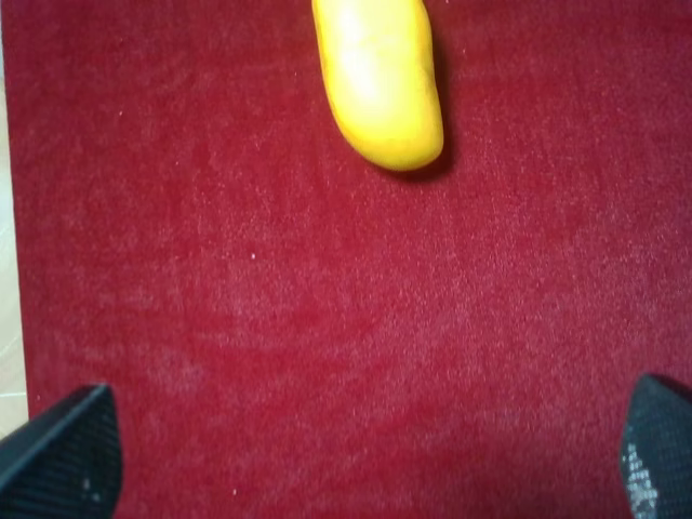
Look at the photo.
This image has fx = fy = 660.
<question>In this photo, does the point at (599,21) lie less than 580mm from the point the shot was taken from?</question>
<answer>yes</answer>
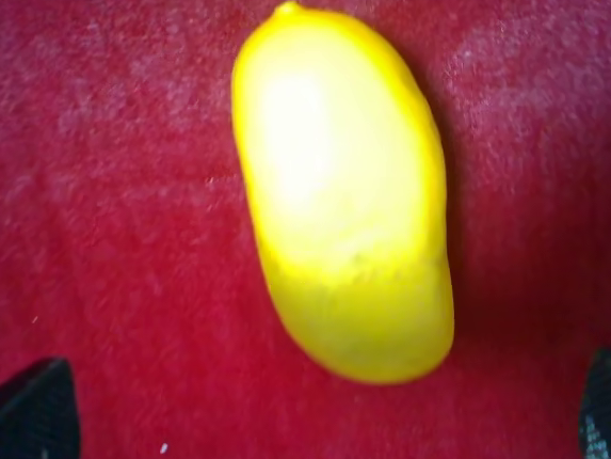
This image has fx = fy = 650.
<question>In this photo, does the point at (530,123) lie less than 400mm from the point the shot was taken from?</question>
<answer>yes</answer>
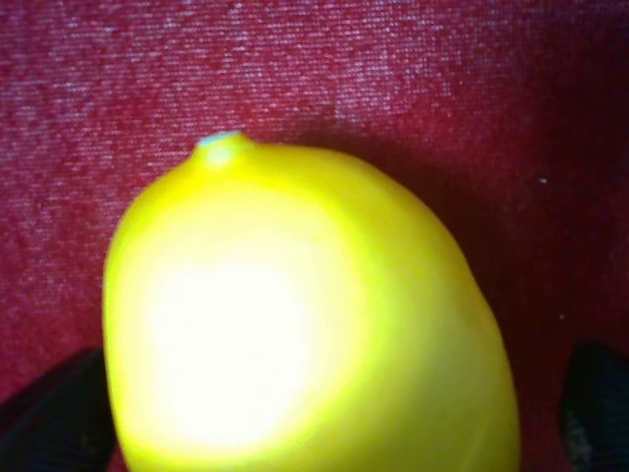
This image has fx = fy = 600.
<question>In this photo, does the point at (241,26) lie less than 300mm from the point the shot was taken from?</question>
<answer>yes</answer>
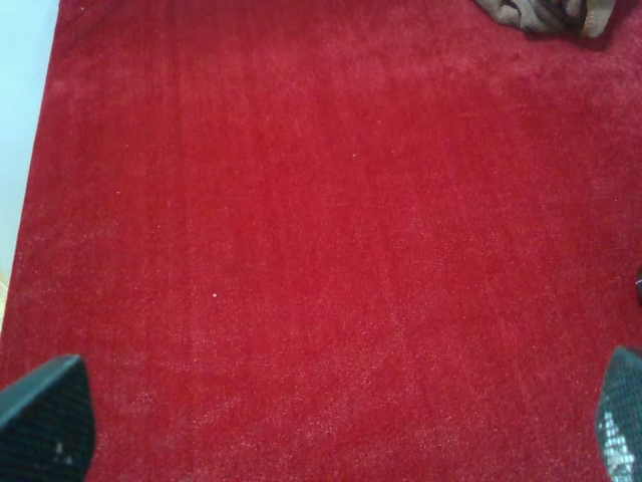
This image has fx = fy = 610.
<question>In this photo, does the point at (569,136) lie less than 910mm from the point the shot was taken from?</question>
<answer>yes</answer>
